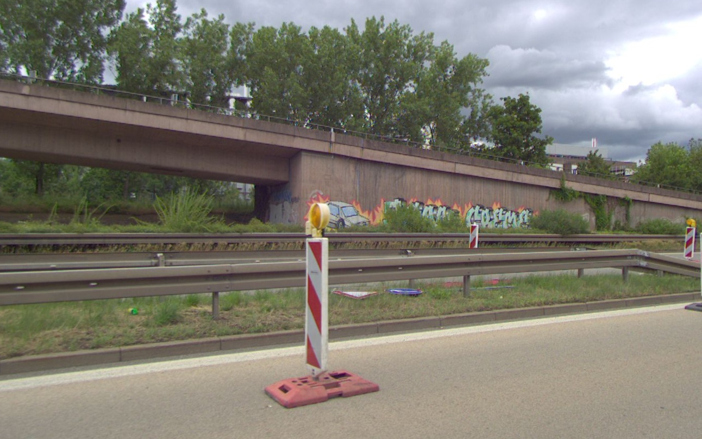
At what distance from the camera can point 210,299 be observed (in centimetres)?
730

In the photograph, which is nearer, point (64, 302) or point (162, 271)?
point (162, 271)

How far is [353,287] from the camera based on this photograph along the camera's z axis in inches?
317

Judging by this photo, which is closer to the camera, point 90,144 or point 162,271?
point 162,271

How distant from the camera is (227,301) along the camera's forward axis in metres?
6.94

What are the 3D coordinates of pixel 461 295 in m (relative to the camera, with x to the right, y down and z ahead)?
(1.65, 1.09, 8.05)

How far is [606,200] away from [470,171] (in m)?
14.0

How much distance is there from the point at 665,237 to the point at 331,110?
28656 millimetres

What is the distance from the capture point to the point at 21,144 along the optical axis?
26.9 m

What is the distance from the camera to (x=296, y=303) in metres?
7.06

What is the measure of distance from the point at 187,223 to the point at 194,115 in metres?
12.8

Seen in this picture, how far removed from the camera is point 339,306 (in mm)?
6960

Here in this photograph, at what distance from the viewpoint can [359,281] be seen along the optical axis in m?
8.74

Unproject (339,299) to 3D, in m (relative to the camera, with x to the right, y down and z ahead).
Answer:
(-0.15, 1.03, 7.16)

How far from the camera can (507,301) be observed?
813cm

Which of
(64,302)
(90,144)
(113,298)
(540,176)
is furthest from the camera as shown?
(540,176)

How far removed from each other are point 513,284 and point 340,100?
38028mm

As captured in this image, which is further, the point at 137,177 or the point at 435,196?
the point at 137,177

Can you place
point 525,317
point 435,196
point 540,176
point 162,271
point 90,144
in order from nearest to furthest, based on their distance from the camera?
point 162,271 → point 525,317 → point 90,144 → point 435,196 → point 540,176

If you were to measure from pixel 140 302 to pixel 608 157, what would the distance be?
6275 cm

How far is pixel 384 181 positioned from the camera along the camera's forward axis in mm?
33793

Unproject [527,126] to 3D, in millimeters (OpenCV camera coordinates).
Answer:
(17582, -8871, 53477)

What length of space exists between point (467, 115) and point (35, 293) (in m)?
55.3
